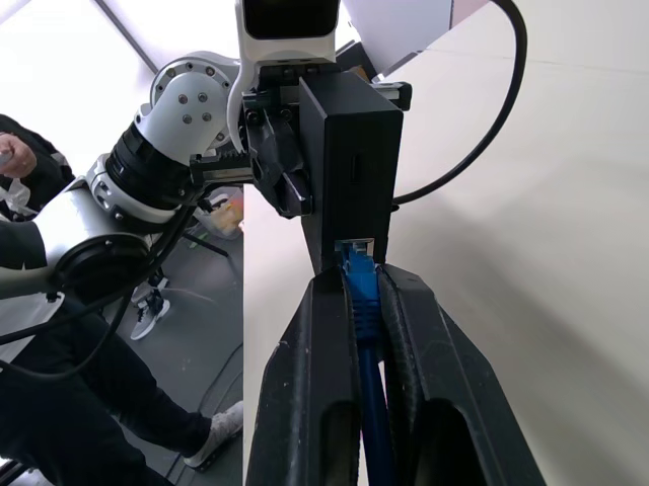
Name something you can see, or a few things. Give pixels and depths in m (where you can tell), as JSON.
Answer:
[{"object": "box", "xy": [349, 162], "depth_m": 0.099}, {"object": "blue Ethernet cable", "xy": [367, 400]}]

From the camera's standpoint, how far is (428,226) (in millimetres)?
311

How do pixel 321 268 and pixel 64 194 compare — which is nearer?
pixel 321 268

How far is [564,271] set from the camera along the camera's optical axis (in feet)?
0.729

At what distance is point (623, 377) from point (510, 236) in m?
0.110

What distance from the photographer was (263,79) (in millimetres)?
163

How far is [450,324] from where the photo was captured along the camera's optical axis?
70 millimetres

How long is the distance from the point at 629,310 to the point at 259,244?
328 mm

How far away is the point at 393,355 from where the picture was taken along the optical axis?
0.225 feet

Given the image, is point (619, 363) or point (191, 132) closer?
point (619, 363)

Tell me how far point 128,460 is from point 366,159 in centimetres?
93.3

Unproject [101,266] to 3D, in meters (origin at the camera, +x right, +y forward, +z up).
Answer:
(-0.144, 0.264, -0.015)

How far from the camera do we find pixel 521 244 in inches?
9.90

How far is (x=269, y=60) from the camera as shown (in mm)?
161

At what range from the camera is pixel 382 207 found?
107mm

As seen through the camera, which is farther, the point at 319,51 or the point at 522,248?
the point at 522,248

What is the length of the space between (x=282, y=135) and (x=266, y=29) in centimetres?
5.1

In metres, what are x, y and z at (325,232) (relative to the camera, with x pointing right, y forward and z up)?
(0.001, 0.109, 0.003)
